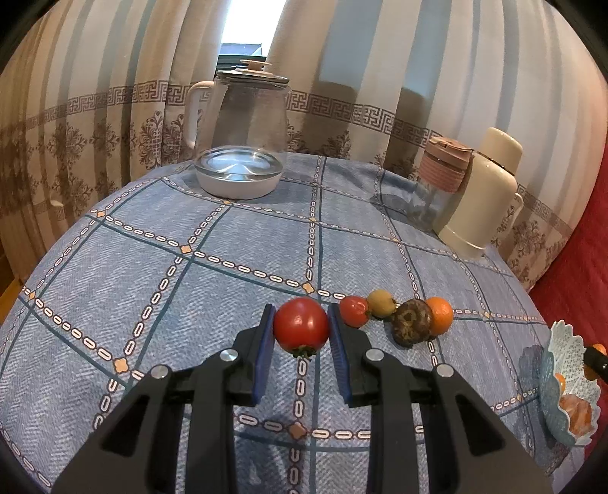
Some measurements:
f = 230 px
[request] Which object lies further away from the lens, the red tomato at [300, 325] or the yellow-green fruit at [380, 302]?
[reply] the yellow-green fruit
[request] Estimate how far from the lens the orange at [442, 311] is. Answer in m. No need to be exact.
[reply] 0.19 m
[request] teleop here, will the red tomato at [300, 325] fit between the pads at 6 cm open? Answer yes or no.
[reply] yes
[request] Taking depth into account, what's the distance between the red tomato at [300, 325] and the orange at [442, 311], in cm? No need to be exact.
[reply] 16 cm
